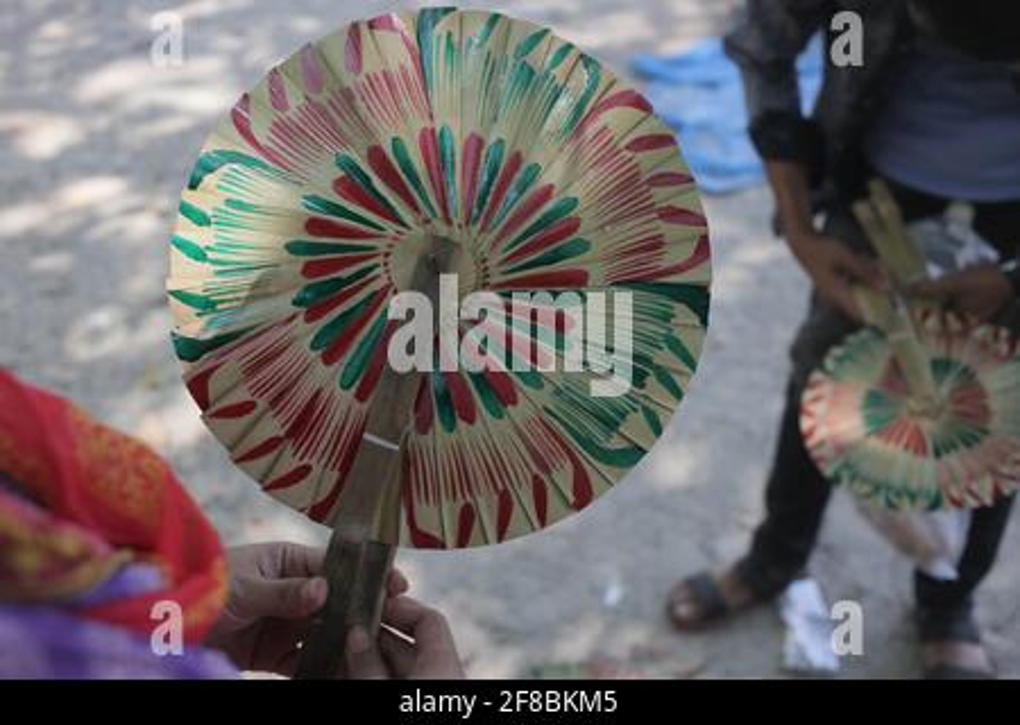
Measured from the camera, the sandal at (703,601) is 3.18 m away.
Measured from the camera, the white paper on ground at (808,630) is 3.16 m away.
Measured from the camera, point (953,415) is 2.62 m away.
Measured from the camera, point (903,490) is 2.64 m away.
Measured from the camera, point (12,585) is 1.50 m away.
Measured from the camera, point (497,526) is 1.90 m away.
